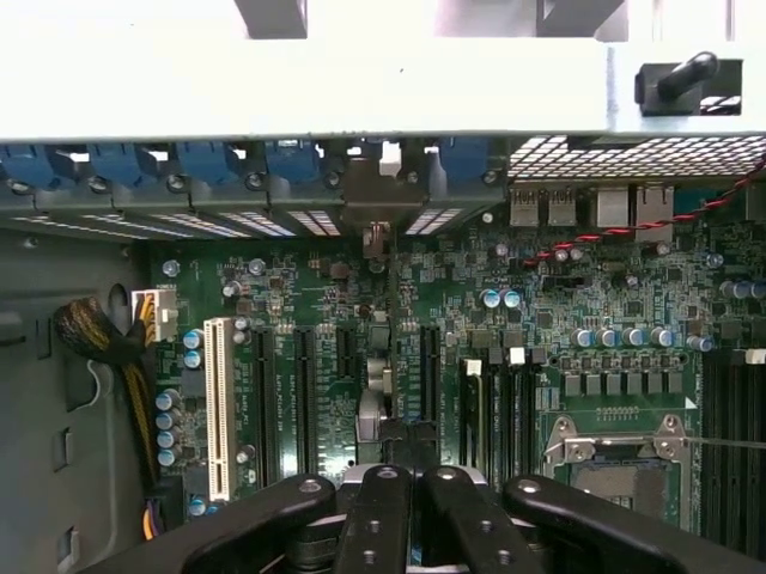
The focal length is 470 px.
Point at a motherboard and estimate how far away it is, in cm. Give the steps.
Position in the image: (559, 367)
Edges: (157, 356), (705, 372)
Size in the image = sqrt((705 - 157)^2 + (372 - 356)^2) = 548 px
Physical size: about 27.5 cm
Depth = focal length * physical size / size in the image = 470 * 27.5 / 548 = 23.6 cm
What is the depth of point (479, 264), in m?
0.233
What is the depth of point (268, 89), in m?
0.080
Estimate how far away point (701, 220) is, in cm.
23.5
